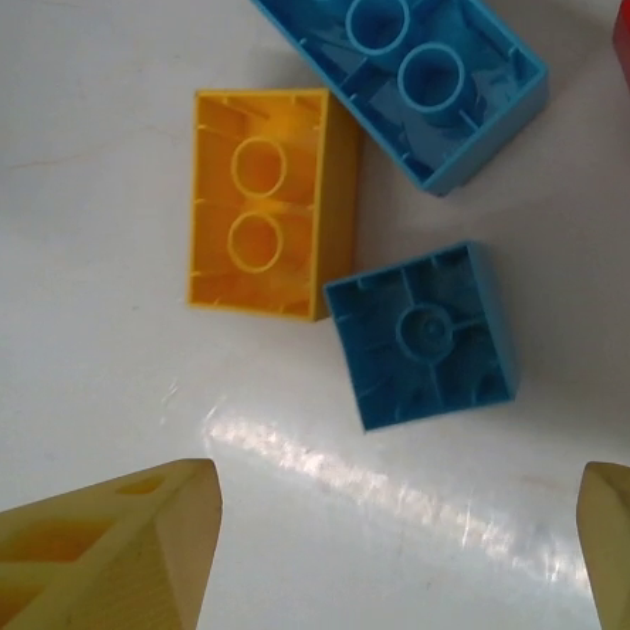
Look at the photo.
Which way would a fan aimed from the orange lego at pixel 275,168 at the square blue lego at pixel 420,324 push the air, right or left as seen by the camera? right
A vertical partition drawn in the image halfway between the orange lego at pixel 275,168 and the square blue lego at pixel 420,324 splits the picture in two. Which part holds the square blue lego at pixel 420,324: right or left? right
